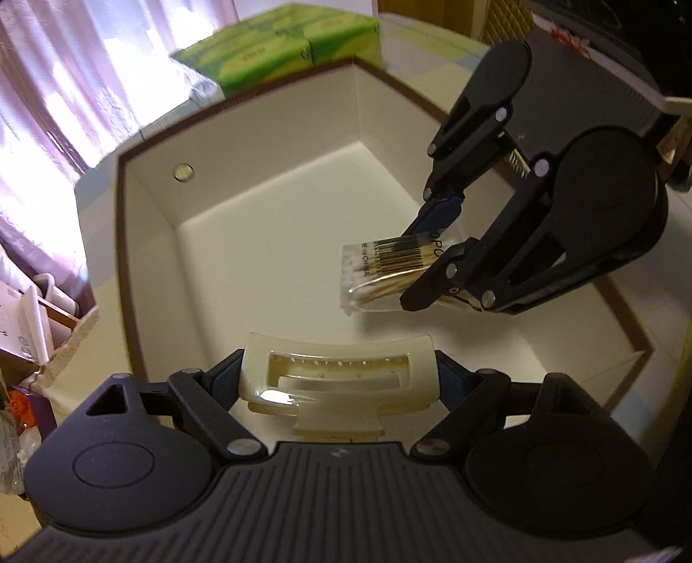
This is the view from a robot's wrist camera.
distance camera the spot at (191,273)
29 centimeters.
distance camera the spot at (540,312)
20 centimeters.
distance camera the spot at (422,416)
20 centimeters.
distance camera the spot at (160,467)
5 centimeters.
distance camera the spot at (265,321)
26 centimeters.
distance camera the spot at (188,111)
44 centimeters.
